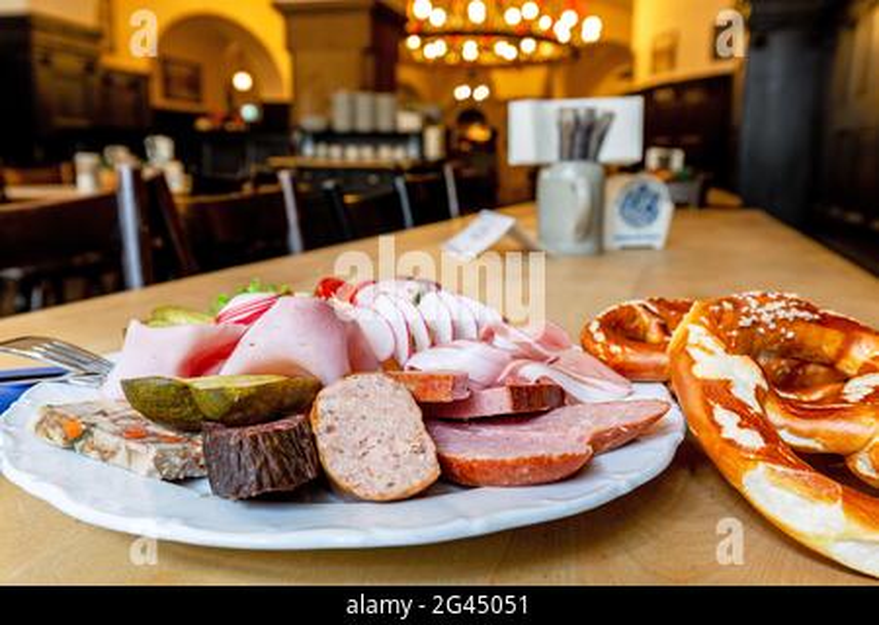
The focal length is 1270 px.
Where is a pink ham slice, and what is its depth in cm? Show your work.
Position in the image: (538, 442)
Edges: (440, 461), (667, 411)
Size in pixels = sqrt((667 - 440)^2 + (461 - 411)^2) = 232 px
True size ≈ 10.3 cm
Distance = focal length * true size / size in pixels = 1270 * 10.3 / 232 = 56.4 cm
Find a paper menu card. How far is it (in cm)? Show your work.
Position in the image: (545, 129)
Edges: (510, 131), (643, 127)
Size in pixels = sqrt((643 - 510)^2 + (131 - 127)^2) = 133 px
True size ≈ 18.7 cm
Distance = focal length * true size / size in pixels = 1270 * 18.7 / 133 = 178.6 cm
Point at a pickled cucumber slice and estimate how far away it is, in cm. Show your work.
Position in the image: (219, 399)
Edges: (129, 401), (315, 395)
Size in pixels = sqrt((315 - 129)^2 + (401 - 395)^2) = 186 px
True size ≈ 8.2 cm
Distance = focal length * true size / size in pixels = 1270 * 8.2 / 186 = 56.0 cm
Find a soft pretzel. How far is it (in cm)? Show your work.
Position in the image: (635, 336)
Edges: (592, 354), (692, 303)
Size in pixels = sqrt((692 - 592)^2 + (354 - 303)^2) = 112 px
True size ≈ 6.4 cm
Distance = focal length * true size / size in pixels = 1270 * 6.4 / 112 = 72.6 cm
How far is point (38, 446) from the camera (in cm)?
59.4
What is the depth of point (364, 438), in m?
0.55
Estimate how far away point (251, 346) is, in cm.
61.0
